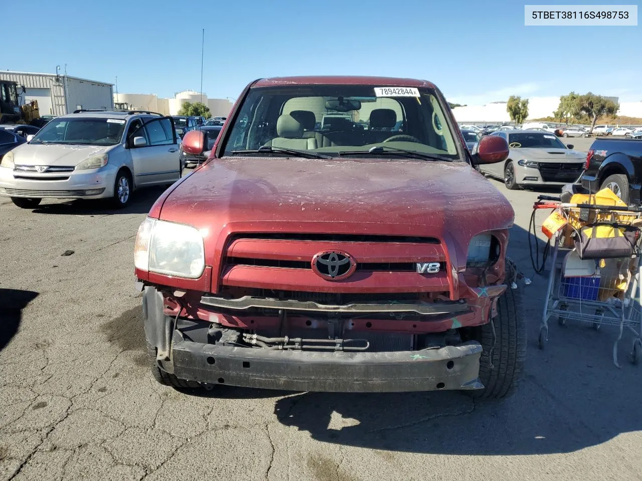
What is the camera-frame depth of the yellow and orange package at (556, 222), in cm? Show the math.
Opposite edges: (542, 232), (562, 214)
Physical span across the view ≈ 21.6 cm
Apparent span = √((562 − 542)² + (232 − 214)²) = 27 px
Focal length ≈ 510 px
Distance from the camera = focal length × physical span / apparent span = 510 × 21.6 / 27 = 408.0 cm
